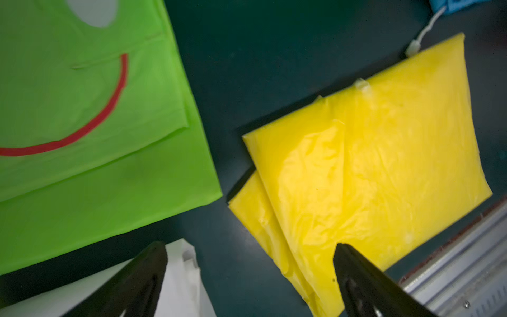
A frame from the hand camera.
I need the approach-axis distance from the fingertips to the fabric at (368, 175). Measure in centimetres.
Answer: 9.2 centimetres.
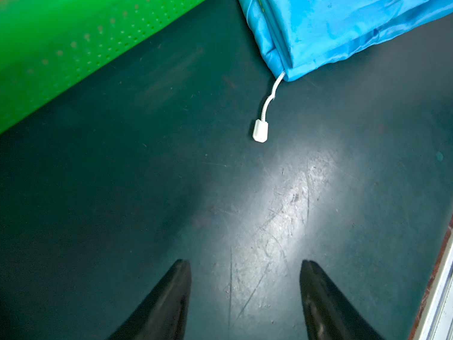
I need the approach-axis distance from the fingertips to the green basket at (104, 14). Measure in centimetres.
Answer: 6.1 centimetres.
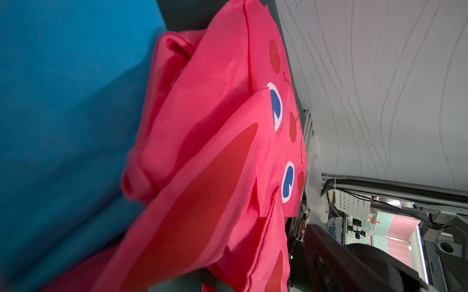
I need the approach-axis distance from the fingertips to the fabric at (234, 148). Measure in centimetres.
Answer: 2.9 centimetres.
